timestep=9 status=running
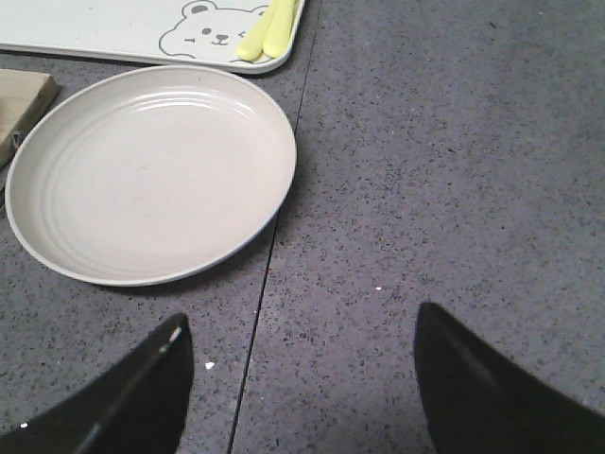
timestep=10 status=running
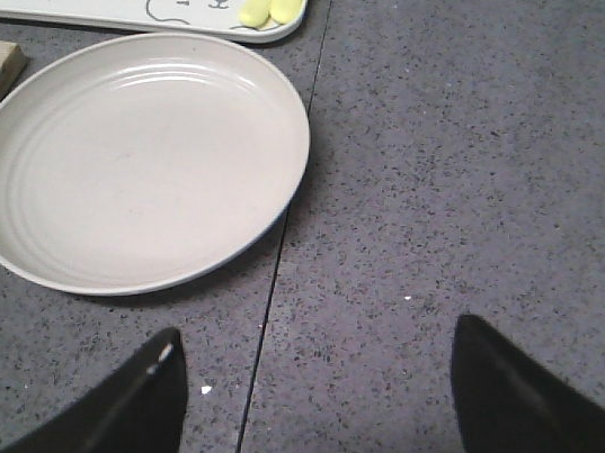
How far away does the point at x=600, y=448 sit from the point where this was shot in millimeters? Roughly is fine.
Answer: 68mm.
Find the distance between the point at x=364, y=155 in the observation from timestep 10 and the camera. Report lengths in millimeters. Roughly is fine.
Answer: 350mm.
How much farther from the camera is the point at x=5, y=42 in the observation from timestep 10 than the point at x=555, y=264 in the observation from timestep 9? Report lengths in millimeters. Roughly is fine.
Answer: 101mm.
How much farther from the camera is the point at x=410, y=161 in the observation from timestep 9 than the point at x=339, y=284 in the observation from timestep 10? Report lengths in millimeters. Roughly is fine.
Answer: 55mm.
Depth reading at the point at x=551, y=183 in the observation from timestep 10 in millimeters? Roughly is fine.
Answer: 332mm.
